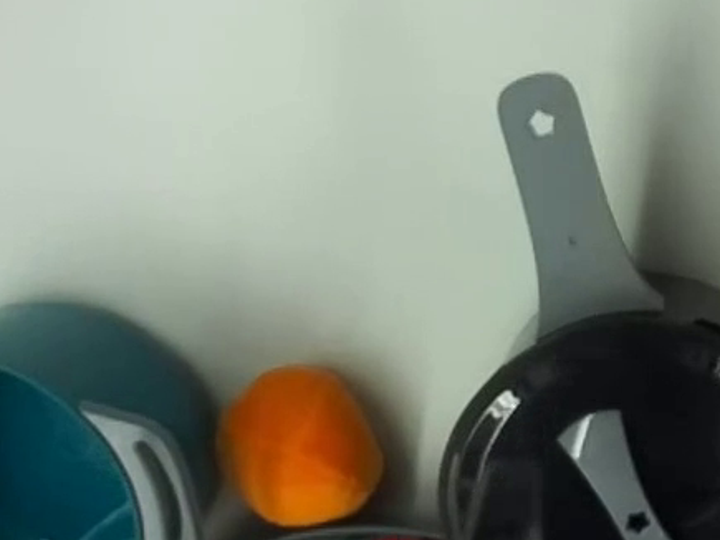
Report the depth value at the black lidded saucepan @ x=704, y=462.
33.5cm.
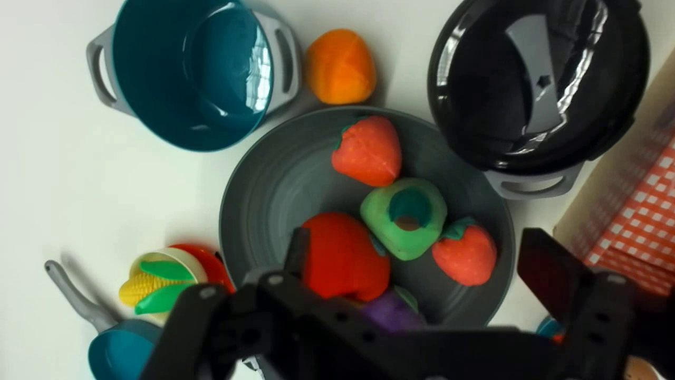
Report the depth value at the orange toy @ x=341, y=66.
27.2cm.
